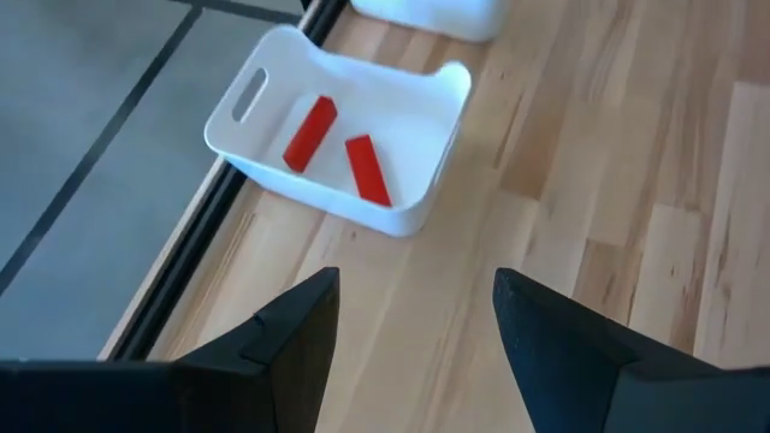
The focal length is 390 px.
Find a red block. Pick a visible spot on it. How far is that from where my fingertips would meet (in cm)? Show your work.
Where the fingertips would meet: at (423, 288), depth ≈ 11.0 cm
Red block: at (311, 132), depth ≈ 37.6 cm
Ahead = object depth - fingertip depth = 37.6 - 11.0 = 26.6 cm
Right of the fingertips ≈ -8.4 cm
Down from the fingertips ≈ -10.3 cm
Total distance = √(ahead² + right² + down²) = √(26.6² + (-8.4)² + (-10.3)²) = 29.7 cm
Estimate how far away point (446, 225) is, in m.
0.344
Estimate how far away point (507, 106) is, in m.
0.381
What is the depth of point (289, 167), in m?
0.385
